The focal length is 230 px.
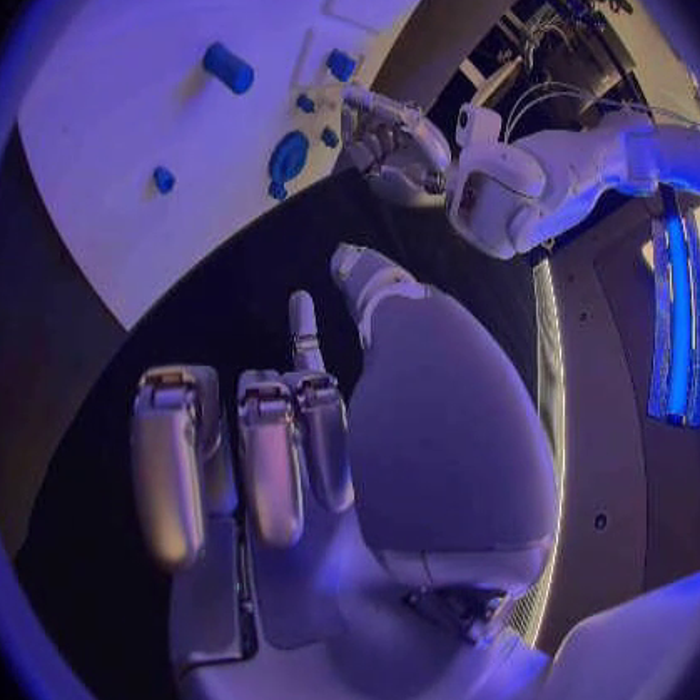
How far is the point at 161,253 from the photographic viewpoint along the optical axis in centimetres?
17.1

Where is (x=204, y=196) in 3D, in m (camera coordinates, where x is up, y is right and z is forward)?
(0.121, -0.146, 0.179)

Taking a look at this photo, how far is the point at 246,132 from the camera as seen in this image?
0.165 metres

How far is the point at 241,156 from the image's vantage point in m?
0.183

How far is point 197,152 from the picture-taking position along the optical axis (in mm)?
136

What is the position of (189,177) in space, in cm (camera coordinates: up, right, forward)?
(11.9, -14.1, 14.7)

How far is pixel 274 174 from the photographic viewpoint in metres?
0.237

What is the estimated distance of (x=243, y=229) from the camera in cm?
28.4

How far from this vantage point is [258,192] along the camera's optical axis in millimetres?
254

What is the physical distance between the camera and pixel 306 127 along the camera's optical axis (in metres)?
0.231

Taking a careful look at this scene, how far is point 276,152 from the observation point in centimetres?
21.8

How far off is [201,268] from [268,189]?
0.399 feet

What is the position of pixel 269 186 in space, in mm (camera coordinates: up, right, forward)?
(175, -109, 263)
